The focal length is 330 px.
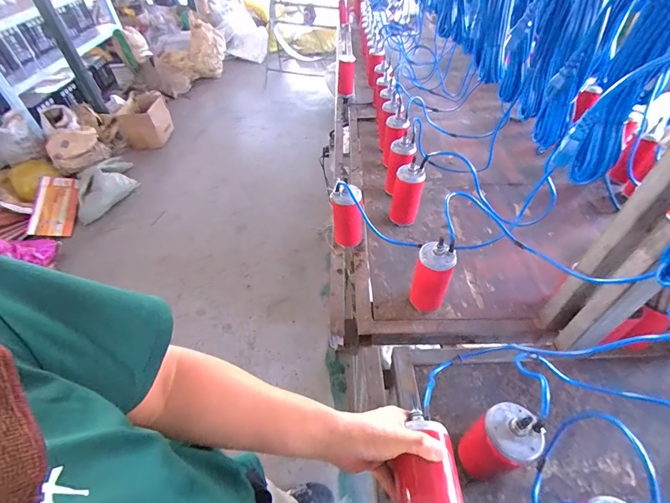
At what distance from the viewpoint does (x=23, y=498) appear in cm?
14.5

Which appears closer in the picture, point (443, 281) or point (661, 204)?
point (661, 204)

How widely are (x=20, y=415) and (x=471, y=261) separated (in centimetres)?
88.3

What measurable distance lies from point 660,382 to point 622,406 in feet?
0.362

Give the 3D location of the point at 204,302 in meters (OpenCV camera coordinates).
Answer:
(-0.690, 0.266, 1.749)

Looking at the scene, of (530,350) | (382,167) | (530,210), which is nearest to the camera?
(530,350)

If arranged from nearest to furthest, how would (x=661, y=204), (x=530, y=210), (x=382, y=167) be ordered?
(x=661, y=204) < (x=530, y=210) < (x=382, y=167)

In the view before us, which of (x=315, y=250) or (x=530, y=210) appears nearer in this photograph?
(x=530, y=210)

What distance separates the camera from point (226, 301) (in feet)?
5.732

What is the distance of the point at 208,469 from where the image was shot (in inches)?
14.99

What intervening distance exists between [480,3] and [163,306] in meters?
0.995

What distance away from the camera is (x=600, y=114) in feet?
1.746

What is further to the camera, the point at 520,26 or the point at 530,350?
the point at 520,26

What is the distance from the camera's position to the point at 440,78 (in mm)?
1323

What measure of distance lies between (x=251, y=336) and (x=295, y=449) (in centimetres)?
128.4

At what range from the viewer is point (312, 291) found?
5.903 ft

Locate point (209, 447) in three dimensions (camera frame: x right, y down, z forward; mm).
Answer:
(-155, 242, 409)

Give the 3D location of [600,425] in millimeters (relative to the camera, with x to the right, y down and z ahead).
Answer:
(487, 319, 608)

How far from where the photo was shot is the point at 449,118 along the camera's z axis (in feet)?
4.396

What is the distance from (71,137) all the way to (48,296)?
102.98 inches

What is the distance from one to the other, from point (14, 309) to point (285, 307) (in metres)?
1.533

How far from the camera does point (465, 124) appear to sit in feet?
4.508

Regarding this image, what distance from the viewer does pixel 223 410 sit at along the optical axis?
1.288 ft
